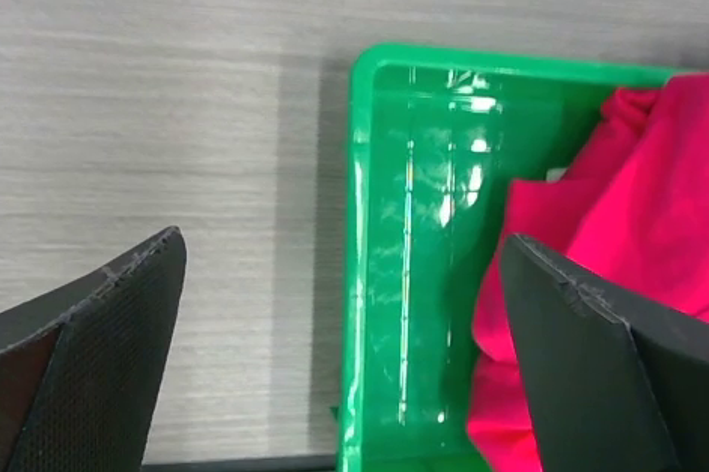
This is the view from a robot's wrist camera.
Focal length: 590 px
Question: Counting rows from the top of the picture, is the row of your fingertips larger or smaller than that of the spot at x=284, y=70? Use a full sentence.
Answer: The row number is larger for the fingertips.

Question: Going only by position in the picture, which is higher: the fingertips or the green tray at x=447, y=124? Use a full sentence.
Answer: The green tray at x=447, y=124 is higher in the picture.

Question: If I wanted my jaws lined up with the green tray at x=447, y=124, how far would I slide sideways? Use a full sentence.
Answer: Measured sideways from the fingers, the position of the green tray is 5.7 cm right.

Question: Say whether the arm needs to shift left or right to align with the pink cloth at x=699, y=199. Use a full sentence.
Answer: For alignment with the pink cloth at x=699, y=199, the direction of travel is right.

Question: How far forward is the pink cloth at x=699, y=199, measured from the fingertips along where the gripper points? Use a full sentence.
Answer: Only counting the approach direction, the pink cloth at x=699, y=199 is forward of the fingertip plane by 7.6 cm.

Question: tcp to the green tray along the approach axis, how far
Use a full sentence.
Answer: The approach depth from the fingertips to the green tray is about 16.9 cm.

